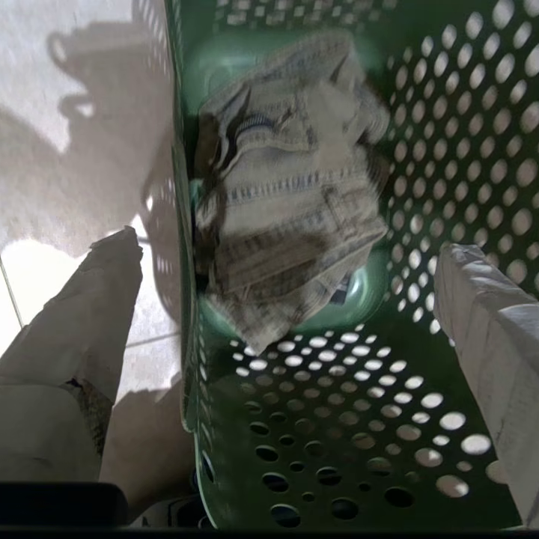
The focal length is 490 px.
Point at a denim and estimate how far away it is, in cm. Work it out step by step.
Position in the image: (289, 225)
Edge pixels: (291, 45), (291, 326)
Size in pixels = 326 - 45 = 281 px
Real size ≈ 29.5 cm
Depth = focal length · real size / size in pixels = 490 · 29.5 / 281 = 51.4 cm
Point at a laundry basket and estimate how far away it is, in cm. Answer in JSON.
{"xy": [532, 87], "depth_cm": 34.5}
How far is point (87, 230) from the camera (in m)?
0.544
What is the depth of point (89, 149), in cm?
52.7
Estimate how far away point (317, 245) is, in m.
0.474
